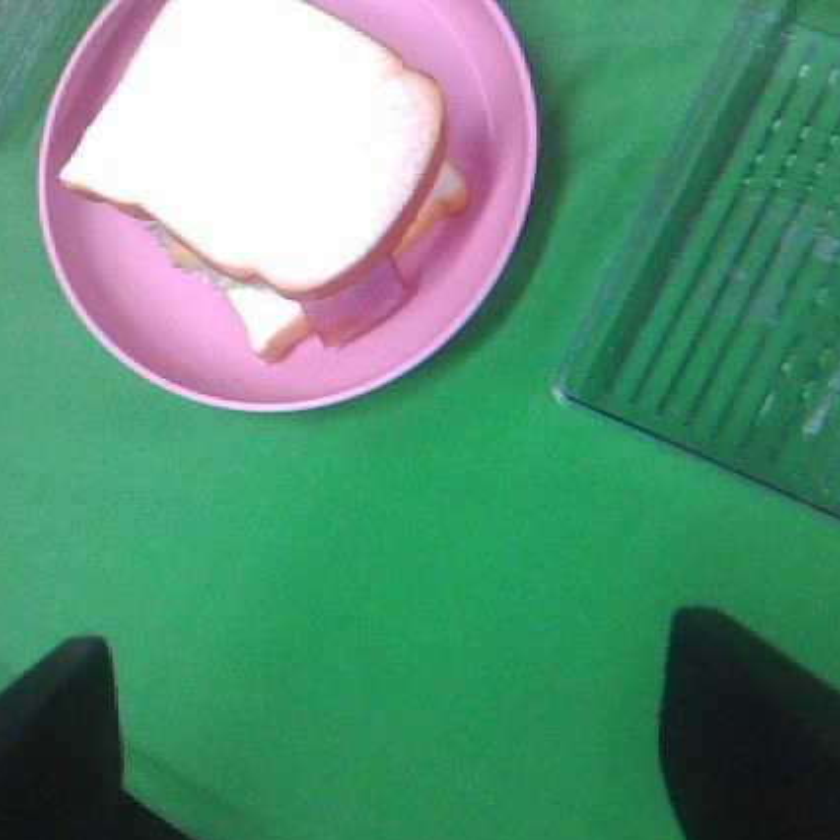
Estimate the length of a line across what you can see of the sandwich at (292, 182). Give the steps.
Physical span ≈ 13.4 cm
Edge pixels: (122, 77), (404, 251)
Span in pixels = √((404 − 122)² + (251 − 77)²) = 331 px
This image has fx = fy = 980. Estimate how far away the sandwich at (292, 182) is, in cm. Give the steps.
Depth = focal length × physical span / span in pixels = 980 × 13.4 / 331 = 39.7 cm
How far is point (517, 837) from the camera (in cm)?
38.1
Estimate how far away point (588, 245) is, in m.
0.401
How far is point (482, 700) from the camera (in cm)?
39.0
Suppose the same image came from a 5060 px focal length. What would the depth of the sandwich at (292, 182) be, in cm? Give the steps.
Depth = focal length × physical span / span in pixels = 5060 × 13.4 / 331 = 204.8 cm
